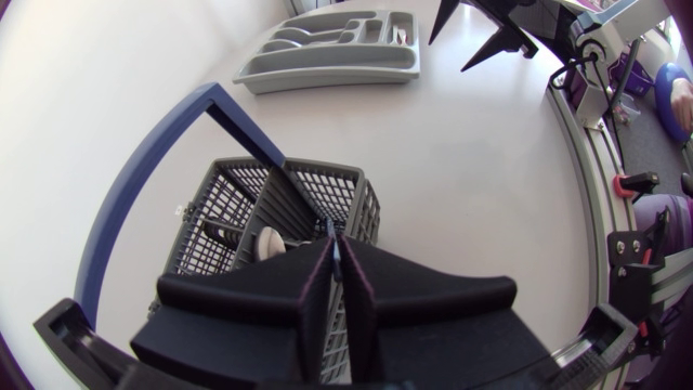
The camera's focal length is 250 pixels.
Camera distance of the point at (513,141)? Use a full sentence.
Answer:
The camera is separated from the point at (513,141) by 0.270 metres.
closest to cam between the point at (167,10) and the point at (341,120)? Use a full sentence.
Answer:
Between the point at (167,10) and the point at (341,120), the lens is nearest to the point at (341,120).
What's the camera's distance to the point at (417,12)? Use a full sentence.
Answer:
The point at (417,12) sits 0.542 metres from the camera.
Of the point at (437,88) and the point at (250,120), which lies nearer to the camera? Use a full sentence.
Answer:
The nearer to the camera, of the point at (437,88) and the point at (250,120), is the point at (250,120).
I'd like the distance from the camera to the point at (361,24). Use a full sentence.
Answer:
The distance between the camera and the point at (361,24) comes out to 0.456 metres.
